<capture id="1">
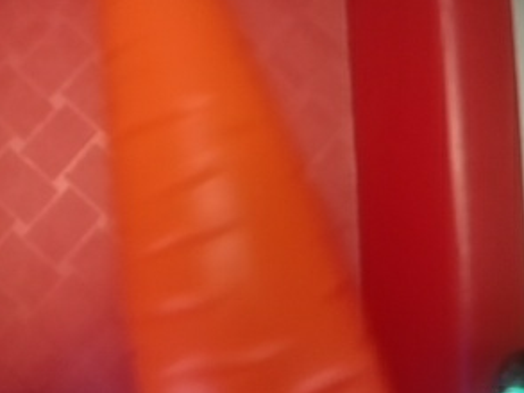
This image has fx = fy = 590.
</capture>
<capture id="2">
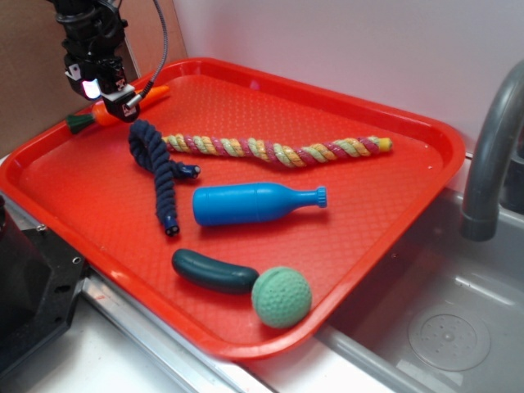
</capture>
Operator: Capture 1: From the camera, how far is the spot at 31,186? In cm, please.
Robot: around 8.4cm
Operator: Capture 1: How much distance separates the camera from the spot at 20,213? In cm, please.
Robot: around 8.4cm
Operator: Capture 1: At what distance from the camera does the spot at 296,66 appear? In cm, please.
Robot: around 9.1cm
